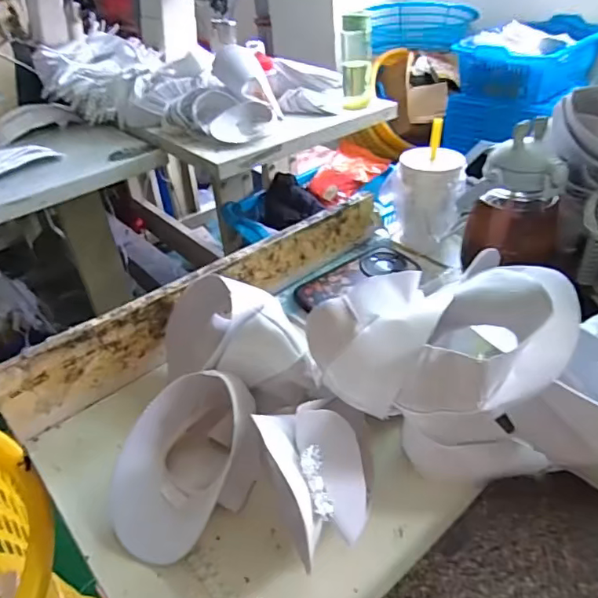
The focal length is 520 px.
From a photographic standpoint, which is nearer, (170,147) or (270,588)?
(270,588)

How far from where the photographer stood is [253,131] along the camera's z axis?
1.17 metres

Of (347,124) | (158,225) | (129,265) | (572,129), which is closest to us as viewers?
(572,129)

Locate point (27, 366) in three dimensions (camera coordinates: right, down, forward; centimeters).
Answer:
(-26.5, 6.6, 50.8)

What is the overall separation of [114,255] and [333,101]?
0.74 metres

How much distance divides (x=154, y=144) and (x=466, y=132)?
118.3 cm

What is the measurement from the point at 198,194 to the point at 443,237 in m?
1.68

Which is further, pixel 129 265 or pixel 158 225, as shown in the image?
pixel 158 225

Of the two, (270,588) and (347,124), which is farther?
(347,124)

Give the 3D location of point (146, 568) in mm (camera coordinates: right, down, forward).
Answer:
(-123, 217, 420)

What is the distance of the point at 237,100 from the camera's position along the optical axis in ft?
3.89

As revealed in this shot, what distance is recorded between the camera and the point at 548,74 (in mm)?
1617

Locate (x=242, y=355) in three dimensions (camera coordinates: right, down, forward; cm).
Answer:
(-5.3, 5.3, 49.0)

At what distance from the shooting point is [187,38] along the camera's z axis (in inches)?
64.46

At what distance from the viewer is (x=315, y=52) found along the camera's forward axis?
222.2 centimetres

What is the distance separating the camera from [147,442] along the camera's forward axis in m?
0.48

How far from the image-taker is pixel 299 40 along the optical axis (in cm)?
227.0

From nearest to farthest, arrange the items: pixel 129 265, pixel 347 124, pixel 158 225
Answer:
pixel 347 124 → pixel 129 265 → pixel 158 225

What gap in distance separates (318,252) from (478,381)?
15.26 inches

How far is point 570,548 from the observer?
390 millimetres

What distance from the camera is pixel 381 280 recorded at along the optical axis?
0.45 metres

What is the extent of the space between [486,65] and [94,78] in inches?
48.51

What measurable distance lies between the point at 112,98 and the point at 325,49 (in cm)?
114.6
